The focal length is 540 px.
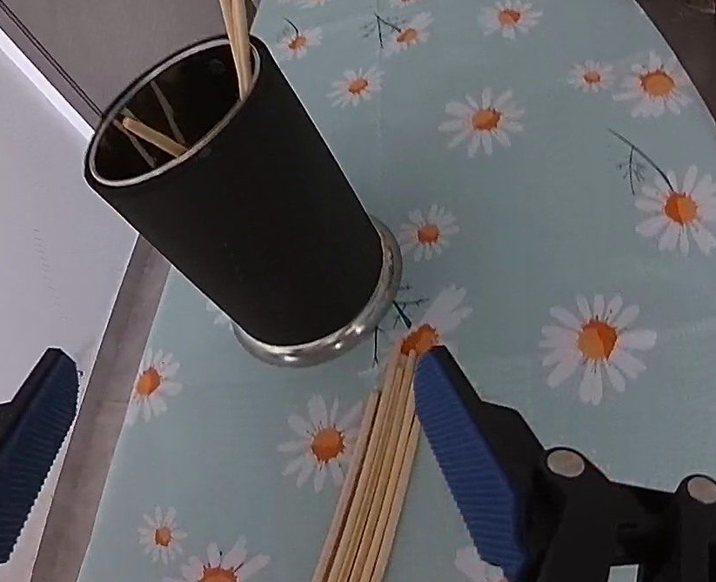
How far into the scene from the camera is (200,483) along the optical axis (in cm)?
30.2

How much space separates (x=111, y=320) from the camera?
5.425 feet

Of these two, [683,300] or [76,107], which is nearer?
[683,300]

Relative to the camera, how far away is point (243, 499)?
0.942 ft

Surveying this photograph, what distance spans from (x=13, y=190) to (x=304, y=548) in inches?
58.82

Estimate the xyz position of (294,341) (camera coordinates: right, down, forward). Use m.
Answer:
(-0.037, 0.030, 0.314)

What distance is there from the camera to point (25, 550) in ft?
3.855

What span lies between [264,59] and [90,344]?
160.0 centimetres

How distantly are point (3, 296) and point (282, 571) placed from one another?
1.391 meters

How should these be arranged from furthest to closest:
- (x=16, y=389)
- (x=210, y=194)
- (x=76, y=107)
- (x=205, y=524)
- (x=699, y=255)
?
1. (x=76, y=107)
2. (x=16, y=389)
3. (x=205, y=524)
4. (x=699, y=255)
5. (x=210, y=194)

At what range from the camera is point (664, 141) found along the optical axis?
29.9cm

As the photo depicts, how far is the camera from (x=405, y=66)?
0.437 meters

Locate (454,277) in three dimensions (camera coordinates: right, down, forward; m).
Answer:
(0.058, -0.007, 0.316)

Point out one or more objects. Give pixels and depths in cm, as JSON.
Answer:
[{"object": "cup", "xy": [248, 199], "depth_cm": 22.5}, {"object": "chopsticks", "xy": [353, 538], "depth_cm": 25.3}]

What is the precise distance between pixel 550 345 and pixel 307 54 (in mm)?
388

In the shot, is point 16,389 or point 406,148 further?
point 16,389

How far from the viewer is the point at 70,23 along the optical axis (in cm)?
121.6

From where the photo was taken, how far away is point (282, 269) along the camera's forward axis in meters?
0.262
